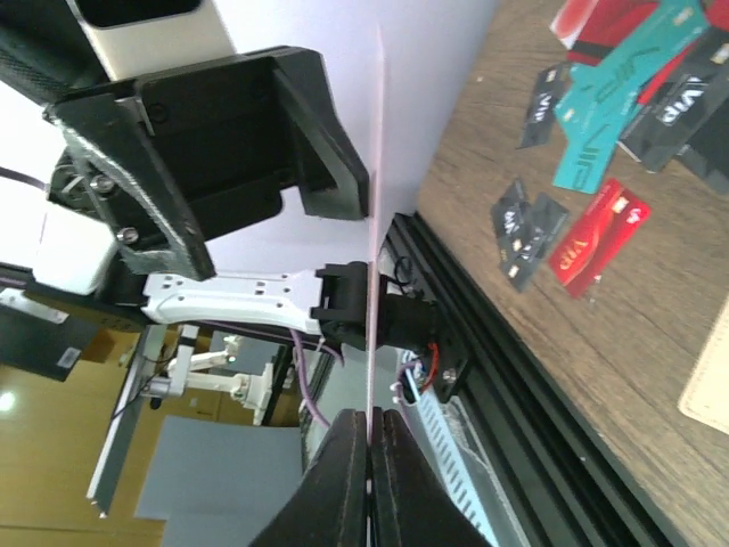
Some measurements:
Prompt: What's the length of the vector from pixel column 234, row 450 to pixel column 371, row 127, in m? Round it.
Response: 3.47 metres.

Prompt: Report the point-to-point distance between pixel column 163, row 360 and pixel column 70, row 304. In m, please. Round it.
Response: 0.54 metres.

Prompt: Find the distance between pixel column 499, row 202 and pixel column 293, row 203. In m, please. Round it.
Response: 0.39 metres.

